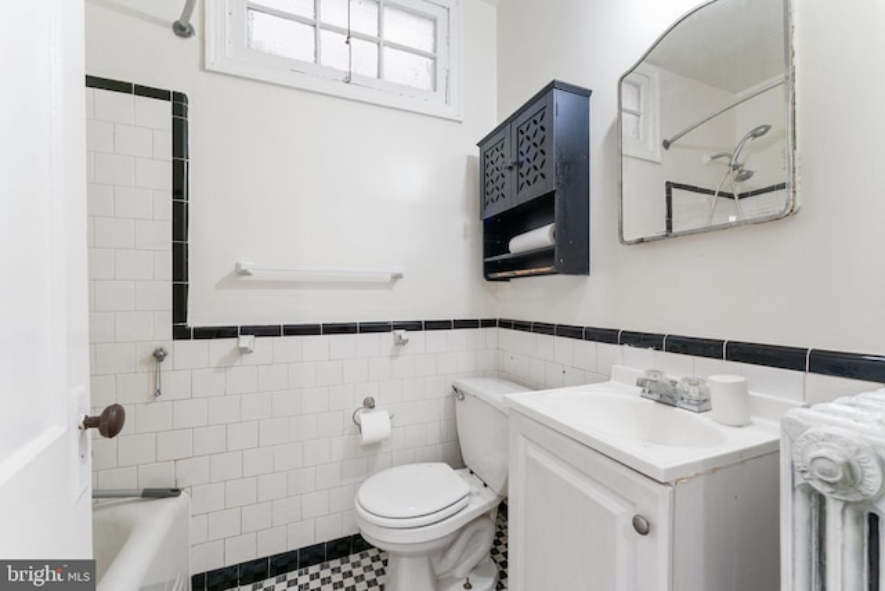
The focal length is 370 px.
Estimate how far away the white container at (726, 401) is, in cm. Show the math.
Endpoints: (729, 374), (729, 426)
Real size ≈ 12.1 cm
Apparent size = 426 − 374 = 52 px
Depth = focal length × real size ÷ apparent size = 370 × 12.1 ÷ 52 = 86.1 cm
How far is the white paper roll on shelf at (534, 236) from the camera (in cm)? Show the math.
Endpoints: (508, 249), (555, 233)
Real size ≈ 20.2 cm
Apparent size = √((555 − 508)² + (249 − 233)²) = 50 px
Depth = focal length × real size ÷ apparent size = 370 × 20.2 ÷ 50 = 149.5 cm
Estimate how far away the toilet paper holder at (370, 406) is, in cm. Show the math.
Endpoints: (367, 396), (391, 419)
Real size ≈ 15.4 cm
Apparent size = √((391 − 367)² + (419 − 396)²) = 33 px
Depth = focal length × real size ÷ apparent size = 370 × 15.4 ÷ 33 = 172.7 cm
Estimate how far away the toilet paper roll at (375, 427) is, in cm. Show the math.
Endpoints: (375, 408), (375, 443)
Real size ≈ 15.1 cm
Apparent size = 443 − 408 = 35 px
Depth = focal length × real size ÷ apparent size = 370 × 15.1 ÷ 35 = 159.6 cm
